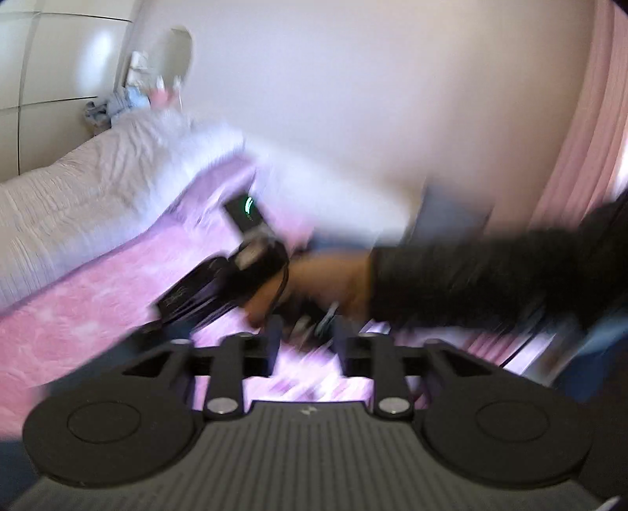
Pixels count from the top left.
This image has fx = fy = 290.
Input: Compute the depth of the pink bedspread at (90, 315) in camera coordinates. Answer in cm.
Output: Roughly 54.1 centimeters
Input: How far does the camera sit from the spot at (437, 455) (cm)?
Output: Roughly 4.4 centimeters
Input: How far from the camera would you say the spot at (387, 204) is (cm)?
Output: Roughly 118.3 centimeters
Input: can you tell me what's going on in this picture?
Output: someone in a dark sleeve is holding a black device over a bed in a bedroom, with black gripper parts in the foreground.
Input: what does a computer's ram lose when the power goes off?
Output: the data stored in it
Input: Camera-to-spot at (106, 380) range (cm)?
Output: Roughly 6.1 centimeters
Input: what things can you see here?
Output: bed, pillow or duvet, curtain, mirror, arm, black device, gripper
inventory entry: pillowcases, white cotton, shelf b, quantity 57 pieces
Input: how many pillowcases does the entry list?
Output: the entry lists 57 pieces.
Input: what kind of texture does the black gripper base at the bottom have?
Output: fine parallel ridges
